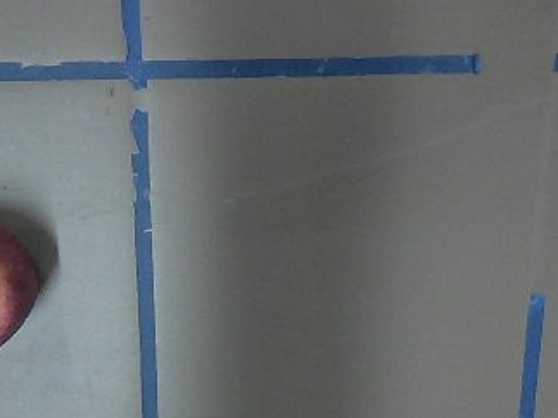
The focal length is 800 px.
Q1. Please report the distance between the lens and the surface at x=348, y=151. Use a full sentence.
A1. Seen from the camera, the surface at x=348, y=151 lies at a depth of 47.0 cm.

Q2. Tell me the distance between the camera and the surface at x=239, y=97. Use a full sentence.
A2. In camera coordinates, the surface at x=239, y=97 has a depth of 45.9 cm.

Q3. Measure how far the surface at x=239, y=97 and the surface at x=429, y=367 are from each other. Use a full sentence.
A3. Between the surface at x=239, y=97 and the surface at x=429, y=367, the distance is 20.1 cm.

